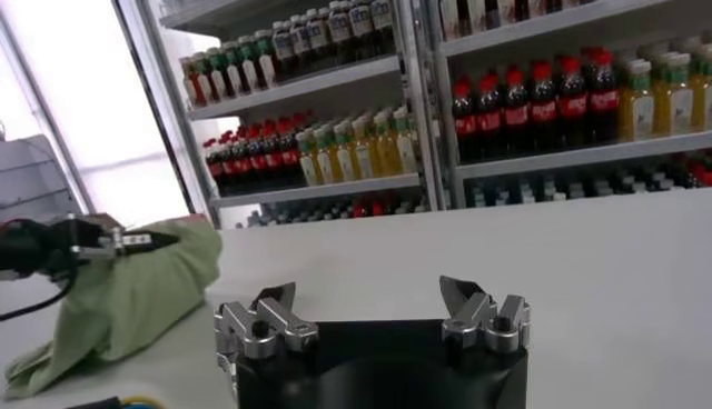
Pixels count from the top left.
* **point (263, 130) camera distance (m):** 1.4
* **point (692, 261) camera distance (m):** 0.4
* **point (187, 202) camera distance (m):** 1.4
* **point (664, 160) camera distance (m):** 1.1
* **point (100, 57) camera distance (m):** 2.3
